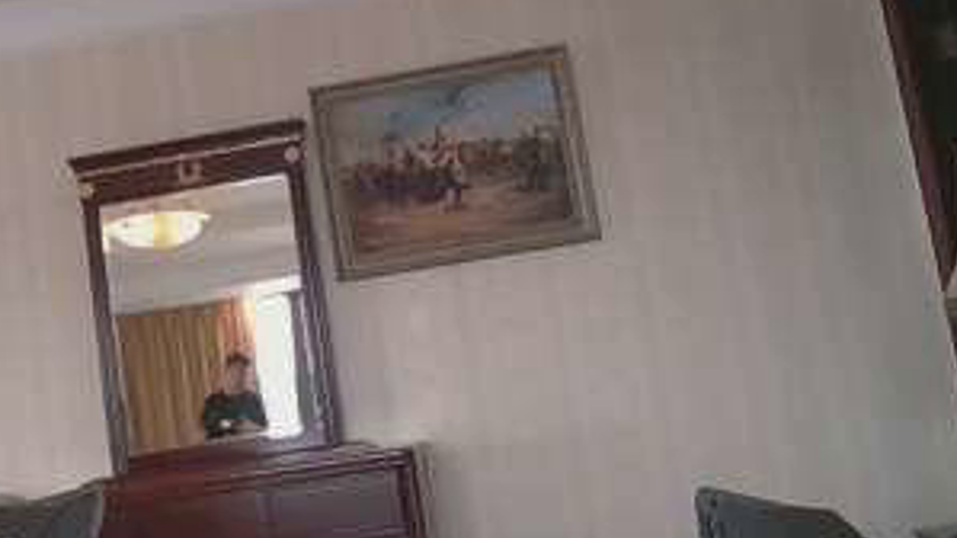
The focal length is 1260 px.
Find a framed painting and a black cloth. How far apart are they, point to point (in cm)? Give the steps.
Framed painting: at (456, 164), depth ≈ 373.6 cm
Black cloth: at (225, 414), depth ≈ 370.2 cm
Offset in the image plane ≈ 100.3 cm
Depth offset = 373.6 - 370.2 = 3.4 cm
Total distance = sqrt(offset in the image plane^2 + depth offset^2) = sqrt(100.3^2 + 3.4^2) = 100.4 cm
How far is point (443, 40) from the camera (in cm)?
380.0
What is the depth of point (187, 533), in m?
3.239
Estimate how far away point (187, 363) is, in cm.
373.2
